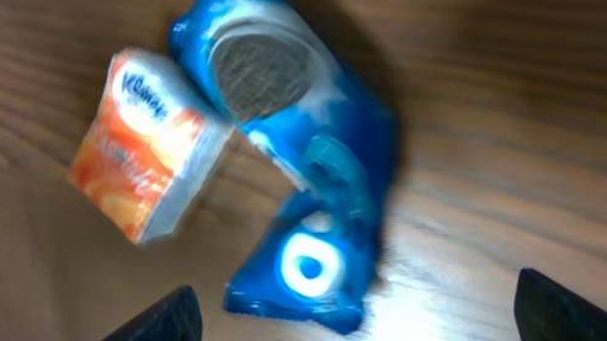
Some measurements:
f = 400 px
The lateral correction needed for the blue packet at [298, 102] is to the left.
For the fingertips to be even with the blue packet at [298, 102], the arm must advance 2.3 in.
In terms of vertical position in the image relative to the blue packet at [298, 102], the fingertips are further down.
